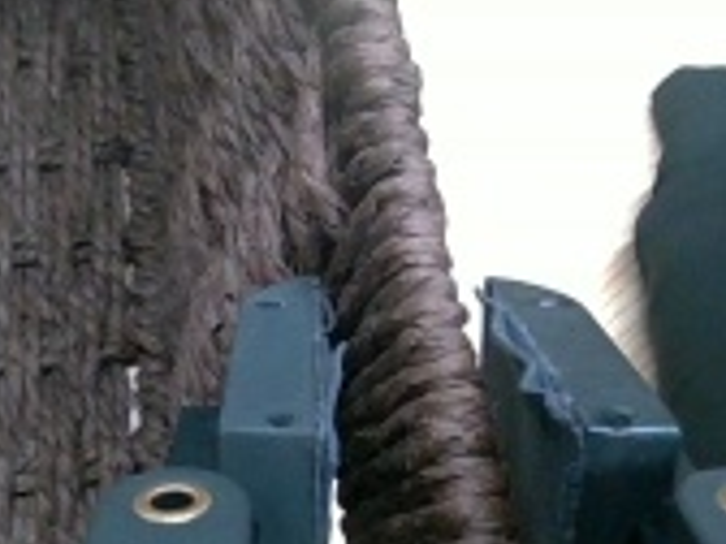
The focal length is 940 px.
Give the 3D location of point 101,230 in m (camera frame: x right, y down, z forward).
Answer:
(-0.058, -0.009, 0.207)

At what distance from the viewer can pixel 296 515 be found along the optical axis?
2.97 inches

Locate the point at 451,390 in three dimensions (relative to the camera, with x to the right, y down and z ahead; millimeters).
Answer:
(8, 11, 89)

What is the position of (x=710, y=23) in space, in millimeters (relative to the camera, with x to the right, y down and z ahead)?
(116, -83, 328)

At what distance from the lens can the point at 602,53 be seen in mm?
304

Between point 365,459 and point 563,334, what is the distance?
2.3cm

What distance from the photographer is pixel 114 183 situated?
0.213m

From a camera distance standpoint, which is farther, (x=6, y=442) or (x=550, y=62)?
(x=550, y=62)

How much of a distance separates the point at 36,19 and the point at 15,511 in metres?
0.117

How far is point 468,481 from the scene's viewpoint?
0.084 m

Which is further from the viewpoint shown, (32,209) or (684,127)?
(684,127)

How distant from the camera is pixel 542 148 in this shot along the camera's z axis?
0.908ft

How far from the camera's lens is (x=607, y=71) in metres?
0.301

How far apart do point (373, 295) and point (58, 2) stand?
0.545 ft

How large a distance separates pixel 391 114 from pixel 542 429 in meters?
0.038

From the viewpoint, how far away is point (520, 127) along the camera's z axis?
0.277 metres

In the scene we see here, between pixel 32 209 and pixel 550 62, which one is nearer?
pixel 32 209

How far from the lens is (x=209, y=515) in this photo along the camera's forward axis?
69 millimetres

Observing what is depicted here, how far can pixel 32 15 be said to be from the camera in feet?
0.736

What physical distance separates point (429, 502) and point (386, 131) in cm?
3.8

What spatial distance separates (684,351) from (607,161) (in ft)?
0.213
